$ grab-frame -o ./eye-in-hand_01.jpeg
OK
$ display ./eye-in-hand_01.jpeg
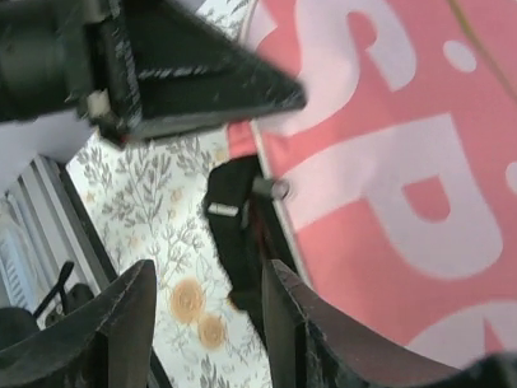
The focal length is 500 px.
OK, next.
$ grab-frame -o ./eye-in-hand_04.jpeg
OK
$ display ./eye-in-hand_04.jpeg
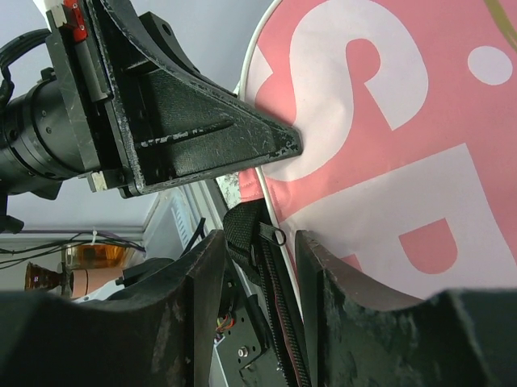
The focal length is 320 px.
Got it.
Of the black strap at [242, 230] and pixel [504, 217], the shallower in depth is pixel [504, 217].
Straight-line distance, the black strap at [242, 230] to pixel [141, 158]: 6 cm.
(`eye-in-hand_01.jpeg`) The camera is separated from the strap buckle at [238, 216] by 23 cm.
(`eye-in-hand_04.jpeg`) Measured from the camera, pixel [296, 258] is 15 cm away.
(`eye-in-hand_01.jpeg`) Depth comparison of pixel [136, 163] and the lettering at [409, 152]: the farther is pixel [136, 163].
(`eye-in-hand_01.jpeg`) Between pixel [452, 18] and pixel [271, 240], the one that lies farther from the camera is pixel [452, 18].
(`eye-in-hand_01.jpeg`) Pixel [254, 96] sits 23 cm from the camera.
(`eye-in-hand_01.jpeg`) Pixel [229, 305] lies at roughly 43 cm from the camera.
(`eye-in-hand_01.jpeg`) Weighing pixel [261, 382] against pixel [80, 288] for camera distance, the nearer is pixel [261, 382].
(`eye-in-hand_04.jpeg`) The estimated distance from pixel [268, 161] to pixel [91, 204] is 61 cm.
